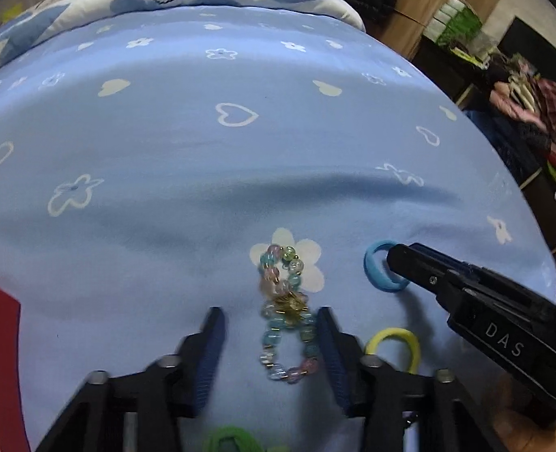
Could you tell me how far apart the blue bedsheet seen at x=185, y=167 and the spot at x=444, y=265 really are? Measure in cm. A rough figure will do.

Roughly 14 cm

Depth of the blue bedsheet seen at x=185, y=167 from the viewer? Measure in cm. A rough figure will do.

Roughly 13 cm

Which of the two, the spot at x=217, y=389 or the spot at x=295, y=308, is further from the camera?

The spot at x=295, y=308

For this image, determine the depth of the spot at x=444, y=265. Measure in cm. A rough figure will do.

Roughly 10 cm

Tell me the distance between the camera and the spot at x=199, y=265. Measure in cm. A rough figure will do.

Roughly 10 cm

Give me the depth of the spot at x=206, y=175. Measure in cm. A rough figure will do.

Roughly 13 cm

